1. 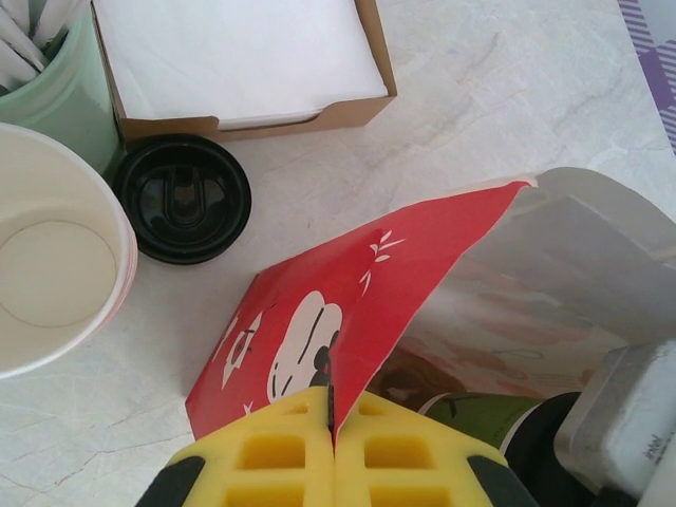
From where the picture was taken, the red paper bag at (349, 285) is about 11.8 centimetres away.
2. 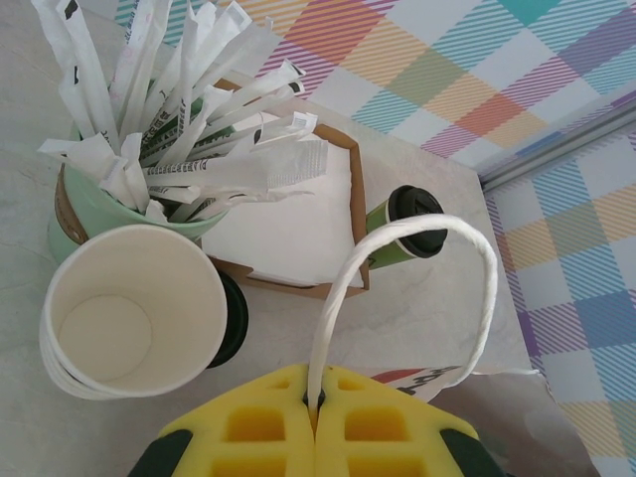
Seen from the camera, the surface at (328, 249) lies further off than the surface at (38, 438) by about 17.3 centimetres.
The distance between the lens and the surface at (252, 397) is 7.4 centimetres.
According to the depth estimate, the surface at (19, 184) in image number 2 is 32.2 centimetres from the camera.
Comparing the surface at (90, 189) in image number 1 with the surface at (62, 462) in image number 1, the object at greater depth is the surface at (62, 462) in image number 1.
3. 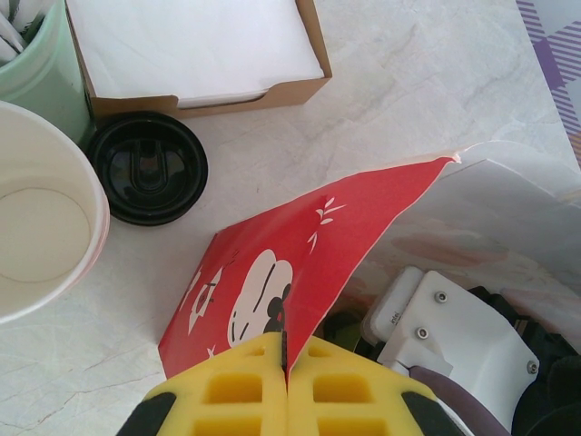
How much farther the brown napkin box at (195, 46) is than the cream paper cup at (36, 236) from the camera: 7.1 centimetres.
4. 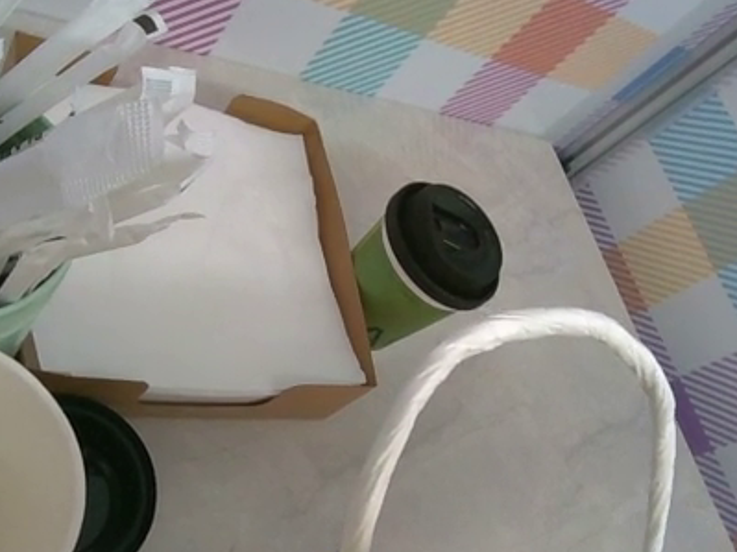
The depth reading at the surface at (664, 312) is 85.3 centimetres.
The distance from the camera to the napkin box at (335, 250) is 48.9 centimetres.
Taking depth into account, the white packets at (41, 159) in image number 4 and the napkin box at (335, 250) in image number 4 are 36.4 centimetres apart.
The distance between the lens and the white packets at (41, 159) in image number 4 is 12.6 centimetres.
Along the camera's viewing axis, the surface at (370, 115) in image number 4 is 68.0 centimetres out.
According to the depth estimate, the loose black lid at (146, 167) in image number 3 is 29.1 centimetres from the camera.
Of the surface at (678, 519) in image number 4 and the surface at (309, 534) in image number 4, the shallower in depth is the surface at (309, 534) in image number 4.
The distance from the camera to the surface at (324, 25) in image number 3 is 40.5 centimetres.
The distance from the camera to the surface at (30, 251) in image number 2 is 31.0 centimetres.
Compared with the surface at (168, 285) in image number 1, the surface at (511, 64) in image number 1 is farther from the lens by 16.2 centimetres.
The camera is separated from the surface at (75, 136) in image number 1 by 20.3 centimetres.
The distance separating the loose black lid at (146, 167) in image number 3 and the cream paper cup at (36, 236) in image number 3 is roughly 9.5 centimetres.
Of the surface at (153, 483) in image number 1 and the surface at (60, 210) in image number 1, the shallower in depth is the surface at (153, 483) in image number 1.
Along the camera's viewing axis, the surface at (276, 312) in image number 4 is 44.0 centimetres out.
